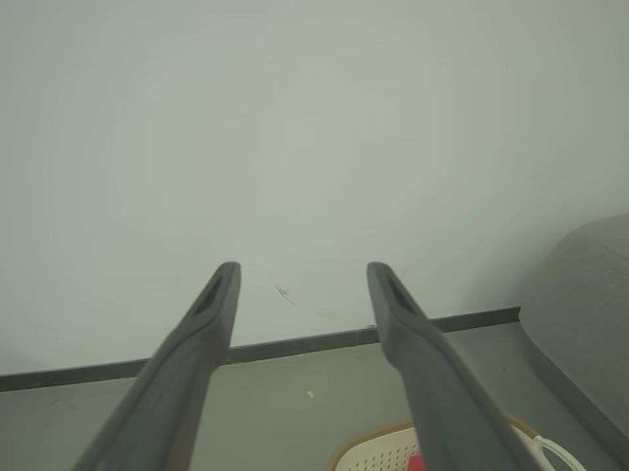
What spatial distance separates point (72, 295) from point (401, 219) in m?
0.625

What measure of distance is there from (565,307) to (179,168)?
2.124ft

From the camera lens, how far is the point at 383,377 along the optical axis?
652 millimetres

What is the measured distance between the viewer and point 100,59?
41.3 centimetres

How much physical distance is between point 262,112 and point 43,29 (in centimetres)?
30.3

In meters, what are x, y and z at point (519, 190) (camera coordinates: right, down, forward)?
(0.391, -0.085, 0.604)

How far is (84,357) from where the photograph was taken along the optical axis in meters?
0.642

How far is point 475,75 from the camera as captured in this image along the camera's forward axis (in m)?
0.492

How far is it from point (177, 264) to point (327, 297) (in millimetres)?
298

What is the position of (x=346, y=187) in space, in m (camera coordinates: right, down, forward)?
(0.055, -0.083, 0.552)

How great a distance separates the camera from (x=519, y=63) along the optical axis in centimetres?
49.1

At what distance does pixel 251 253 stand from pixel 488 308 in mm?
555

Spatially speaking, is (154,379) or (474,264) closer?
(154,379)

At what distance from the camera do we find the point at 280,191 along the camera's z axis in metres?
0.539

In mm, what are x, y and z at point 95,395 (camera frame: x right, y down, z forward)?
(-444, 326, 631)

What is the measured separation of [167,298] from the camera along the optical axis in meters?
0.606

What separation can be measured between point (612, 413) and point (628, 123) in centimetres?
50.3

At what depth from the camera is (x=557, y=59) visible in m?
0.495

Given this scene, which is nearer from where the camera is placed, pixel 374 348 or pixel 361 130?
pixel 361 130

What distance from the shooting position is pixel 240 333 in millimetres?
670

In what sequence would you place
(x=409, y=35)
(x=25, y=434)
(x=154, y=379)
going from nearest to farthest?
(x=154, y=379) → (x=409, y=35) → (x=25, y=434)

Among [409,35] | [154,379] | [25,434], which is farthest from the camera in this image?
[25,434]

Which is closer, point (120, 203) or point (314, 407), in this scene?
point (120, 203)
